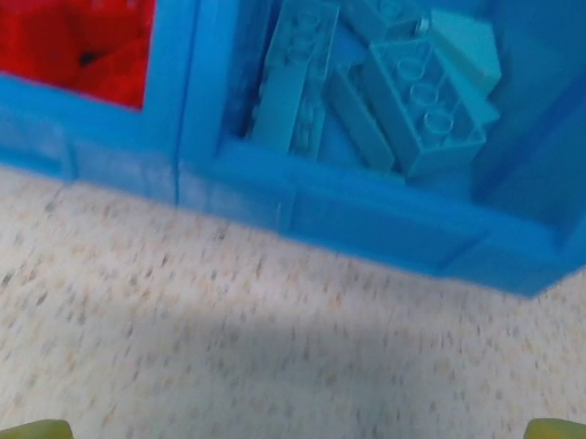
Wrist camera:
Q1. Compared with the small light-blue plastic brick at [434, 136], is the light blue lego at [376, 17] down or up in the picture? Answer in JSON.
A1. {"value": "up"}

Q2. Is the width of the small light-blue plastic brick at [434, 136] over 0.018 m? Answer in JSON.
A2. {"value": true}

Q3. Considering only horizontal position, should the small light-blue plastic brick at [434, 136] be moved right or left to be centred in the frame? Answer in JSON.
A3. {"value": "left"}

